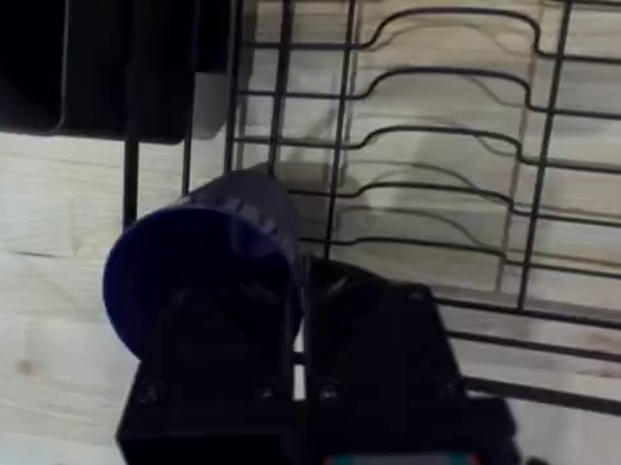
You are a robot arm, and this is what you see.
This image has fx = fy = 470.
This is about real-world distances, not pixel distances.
Point 97,313 and point 43,178 sit about 9.9 cm from each other.
Measured from the camera, the farther of point 97,313 and point 527,190 is point 97,313.
In terms of distance to the camera, between point 4,147 and point 608,119 the larger belongs to point 4,147.
Relative to the camera, point 67,397 sits at a depth of 33.3 cm.
